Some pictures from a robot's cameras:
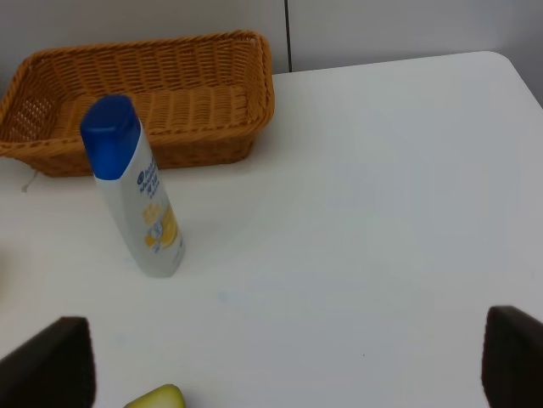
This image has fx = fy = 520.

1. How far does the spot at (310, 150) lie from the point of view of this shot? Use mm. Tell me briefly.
Approximately 587 millimetres.
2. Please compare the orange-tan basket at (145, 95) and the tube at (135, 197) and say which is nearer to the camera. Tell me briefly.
The tube.
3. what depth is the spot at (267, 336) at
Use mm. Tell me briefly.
I'd estimate 426 millimetres.
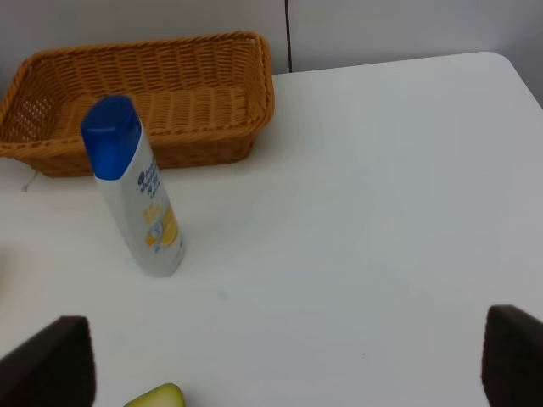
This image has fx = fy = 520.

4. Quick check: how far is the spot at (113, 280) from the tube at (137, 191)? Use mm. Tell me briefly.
About 129 millimetres, straight-line.
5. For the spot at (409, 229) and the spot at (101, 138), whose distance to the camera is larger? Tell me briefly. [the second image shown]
The spot at (409, 229) is farther.
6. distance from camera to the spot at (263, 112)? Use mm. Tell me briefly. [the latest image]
Roughly 538 millimetres.
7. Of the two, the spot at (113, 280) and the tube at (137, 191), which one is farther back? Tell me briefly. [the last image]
That's the spot at (113, 280).
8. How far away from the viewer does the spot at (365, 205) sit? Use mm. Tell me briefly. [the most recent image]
Somewhere near 520 millimetres.
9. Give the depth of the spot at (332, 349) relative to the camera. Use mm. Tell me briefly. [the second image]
Roughly 414 millimetres.
